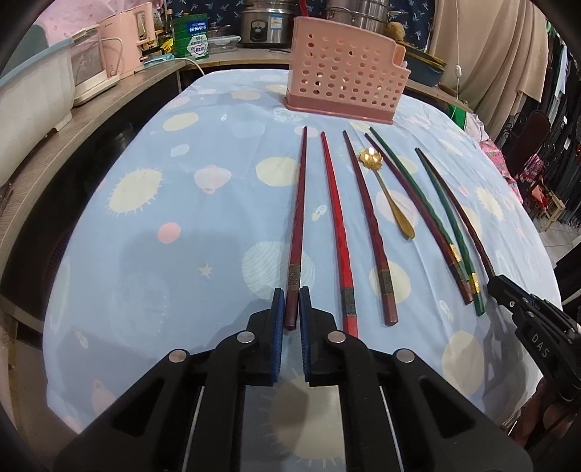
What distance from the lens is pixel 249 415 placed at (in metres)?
0.09

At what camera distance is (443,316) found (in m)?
0.13

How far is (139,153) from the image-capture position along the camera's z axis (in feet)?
0.69

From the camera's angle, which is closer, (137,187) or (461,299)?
(461,299)

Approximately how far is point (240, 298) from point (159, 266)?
63 millimetres

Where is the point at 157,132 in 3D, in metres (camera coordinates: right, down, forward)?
(-0.179, -0.138, 0.238)

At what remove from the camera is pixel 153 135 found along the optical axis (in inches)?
9.17

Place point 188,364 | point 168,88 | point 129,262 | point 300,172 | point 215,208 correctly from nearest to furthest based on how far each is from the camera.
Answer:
point 188,364, point 129,262, point 215,208, point 300,172, point 168,88

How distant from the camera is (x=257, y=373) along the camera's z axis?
0.07 meters

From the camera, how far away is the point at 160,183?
7.17 inches

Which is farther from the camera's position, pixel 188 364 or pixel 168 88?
pixel 168 88

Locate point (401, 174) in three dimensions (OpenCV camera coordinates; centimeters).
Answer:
(12.6, -7.0, 22.7)

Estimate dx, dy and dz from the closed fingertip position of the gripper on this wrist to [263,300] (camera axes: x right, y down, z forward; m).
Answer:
(-0.017, 0.005, 0.002)

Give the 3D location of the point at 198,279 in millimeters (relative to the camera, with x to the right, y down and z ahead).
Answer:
(-60, 28, 135)

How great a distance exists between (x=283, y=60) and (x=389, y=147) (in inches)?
20.22

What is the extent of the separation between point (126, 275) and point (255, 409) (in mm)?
124

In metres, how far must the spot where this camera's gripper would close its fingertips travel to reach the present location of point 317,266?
0.03

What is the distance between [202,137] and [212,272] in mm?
174

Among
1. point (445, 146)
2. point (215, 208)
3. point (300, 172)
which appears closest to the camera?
point (215, 208)

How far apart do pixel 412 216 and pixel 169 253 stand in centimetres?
20.9

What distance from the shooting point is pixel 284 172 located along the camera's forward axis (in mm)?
203

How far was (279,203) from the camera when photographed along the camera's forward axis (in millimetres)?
180

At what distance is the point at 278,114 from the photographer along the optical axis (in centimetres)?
27.5

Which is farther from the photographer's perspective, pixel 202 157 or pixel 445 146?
pixel 445 146

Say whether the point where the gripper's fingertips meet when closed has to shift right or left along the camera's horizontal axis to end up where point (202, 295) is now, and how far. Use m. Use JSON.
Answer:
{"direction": "left", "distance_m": 0.056}

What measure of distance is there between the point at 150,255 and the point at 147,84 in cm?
42.1

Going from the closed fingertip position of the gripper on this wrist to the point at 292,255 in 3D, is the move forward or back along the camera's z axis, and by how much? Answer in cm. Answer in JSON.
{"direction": "forward", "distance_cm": 2.0}
